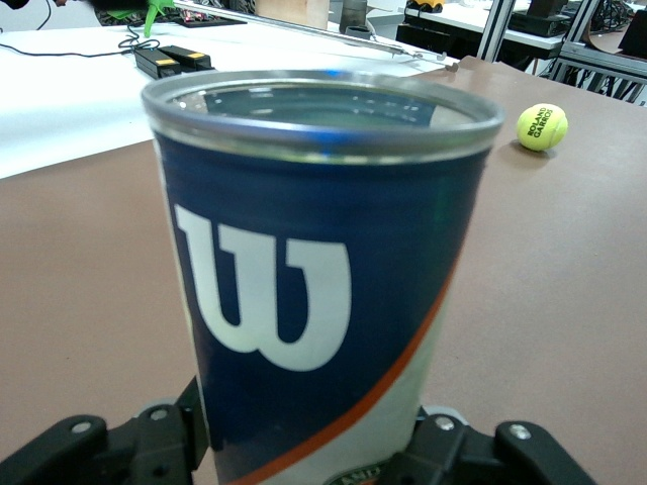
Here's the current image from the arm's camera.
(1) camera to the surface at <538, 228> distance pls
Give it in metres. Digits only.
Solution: 0.430
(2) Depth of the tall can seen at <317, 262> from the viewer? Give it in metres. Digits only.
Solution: 0.074
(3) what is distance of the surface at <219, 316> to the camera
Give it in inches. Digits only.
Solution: 3.4
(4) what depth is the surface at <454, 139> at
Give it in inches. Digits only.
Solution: 2.7
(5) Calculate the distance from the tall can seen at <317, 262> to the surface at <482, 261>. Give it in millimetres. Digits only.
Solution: 338
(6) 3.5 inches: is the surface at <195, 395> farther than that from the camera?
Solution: Yes.
